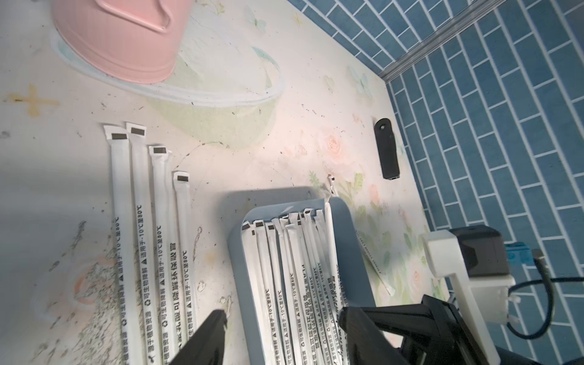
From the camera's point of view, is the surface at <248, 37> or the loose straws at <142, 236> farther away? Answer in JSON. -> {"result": "surface at <248, 37>"}
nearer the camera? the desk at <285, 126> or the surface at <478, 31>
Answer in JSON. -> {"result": "desk at <285, 126>"}
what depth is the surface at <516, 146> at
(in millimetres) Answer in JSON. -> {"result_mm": 532}
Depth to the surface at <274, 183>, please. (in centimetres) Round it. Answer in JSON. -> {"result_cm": 28}
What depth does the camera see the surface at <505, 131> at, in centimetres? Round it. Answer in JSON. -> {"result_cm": 55}
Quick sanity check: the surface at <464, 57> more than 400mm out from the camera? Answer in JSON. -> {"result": true}
